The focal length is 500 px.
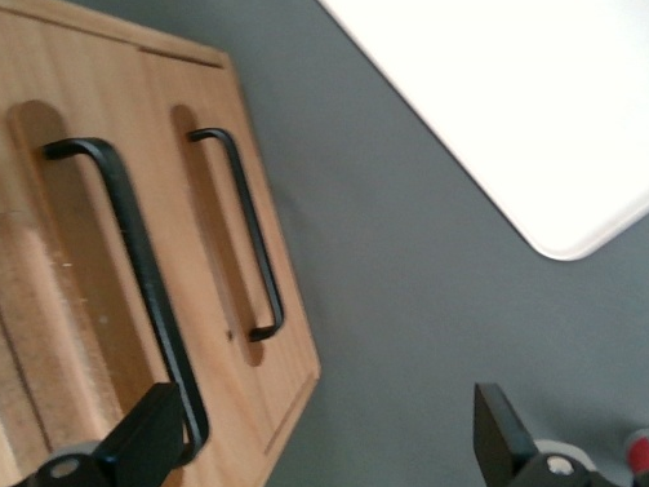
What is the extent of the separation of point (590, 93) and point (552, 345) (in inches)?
9.42

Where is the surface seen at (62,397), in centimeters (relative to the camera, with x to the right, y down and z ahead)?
(-11.5, 6.8, 22.8)

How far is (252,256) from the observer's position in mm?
439

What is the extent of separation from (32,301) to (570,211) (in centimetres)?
41.7

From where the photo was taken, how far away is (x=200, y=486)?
1.005 ft

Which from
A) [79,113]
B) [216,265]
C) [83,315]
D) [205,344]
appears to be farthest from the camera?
[216,265]

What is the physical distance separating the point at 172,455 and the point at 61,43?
0.746ft

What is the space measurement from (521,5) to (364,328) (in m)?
0.341

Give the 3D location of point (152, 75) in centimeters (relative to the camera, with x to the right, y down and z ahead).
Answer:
(-11.9, -11.7, 34.7)

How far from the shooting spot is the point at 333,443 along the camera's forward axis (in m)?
0.571

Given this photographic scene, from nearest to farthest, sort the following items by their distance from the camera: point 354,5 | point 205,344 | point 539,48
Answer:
point 205,344, point 539,48, point 354,5

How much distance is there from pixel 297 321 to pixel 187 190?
20.6cm

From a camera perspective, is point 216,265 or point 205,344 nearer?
point 205,344

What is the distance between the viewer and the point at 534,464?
3.79 inches

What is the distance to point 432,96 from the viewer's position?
44.7 centimetres

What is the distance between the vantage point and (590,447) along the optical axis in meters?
0.493

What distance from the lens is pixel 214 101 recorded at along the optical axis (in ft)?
1.426

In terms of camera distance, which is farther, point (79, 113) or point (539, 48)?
point (539, 48)

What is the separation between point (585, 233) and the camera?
442 millimetres

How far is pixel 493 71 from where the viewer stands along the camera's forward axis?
42.9 centimetres

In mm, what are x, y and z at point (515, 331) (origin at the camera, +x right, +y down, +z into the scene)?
(189, 87, 484)

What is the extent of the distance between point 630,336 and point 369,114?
32.5 cm

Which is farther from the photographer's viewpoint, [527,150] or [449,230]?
[449,230]
